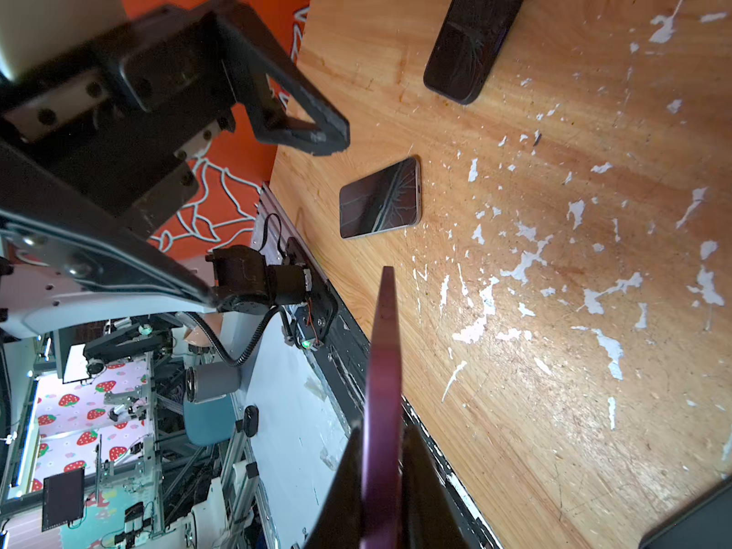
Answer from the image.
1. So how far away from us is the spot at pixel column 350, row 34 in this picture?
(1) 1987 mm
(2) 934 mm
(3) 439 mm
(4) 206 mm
(3) 439 mm
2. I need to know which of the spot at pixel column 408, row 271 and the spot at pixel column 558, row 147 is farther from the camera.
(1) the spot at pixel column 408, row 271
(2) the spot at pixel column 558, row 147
(1) the spot at pixel column 408, row 271
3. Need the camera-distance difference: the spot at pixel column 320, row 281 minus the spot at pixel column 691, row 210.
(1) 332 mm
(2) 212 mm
(1) 332 mm
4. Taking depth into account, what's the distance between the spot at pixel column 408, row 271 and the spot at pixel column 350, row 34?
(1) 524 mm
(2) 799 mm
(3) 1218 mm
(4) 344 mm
(4) 344 mm
